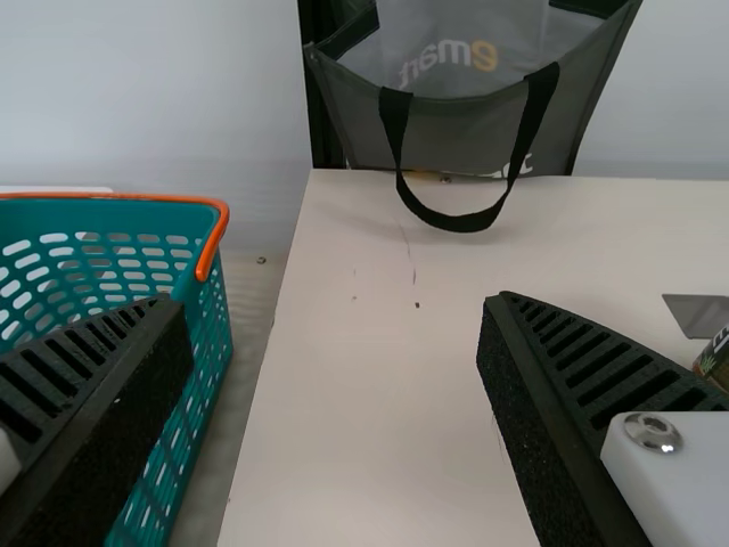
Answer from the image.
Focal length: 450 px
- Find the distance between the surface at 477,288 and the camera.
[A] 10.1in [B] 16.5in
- B
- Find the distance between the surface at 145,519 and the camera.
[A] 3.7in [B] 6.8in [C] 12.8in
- C
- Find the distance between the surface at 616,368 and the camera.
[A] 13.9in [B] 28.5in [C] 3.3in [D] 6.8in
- C
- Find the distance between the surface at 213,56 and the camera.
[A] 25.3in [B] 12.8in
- A
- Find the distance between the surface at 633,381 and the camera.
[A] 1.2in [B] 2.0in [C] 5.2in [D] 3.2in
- D
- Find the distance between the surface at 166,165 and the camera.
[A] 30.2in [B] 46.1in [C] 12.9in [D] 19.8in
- A
